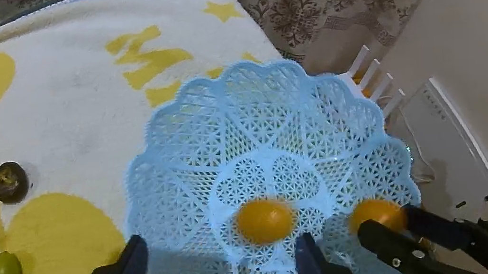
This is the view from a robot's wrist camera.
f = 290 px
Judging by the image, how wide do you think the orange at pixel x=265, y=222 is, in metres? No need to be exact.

0.04 m

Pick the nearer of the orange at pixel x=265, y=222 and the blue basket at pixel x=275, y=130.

the orange

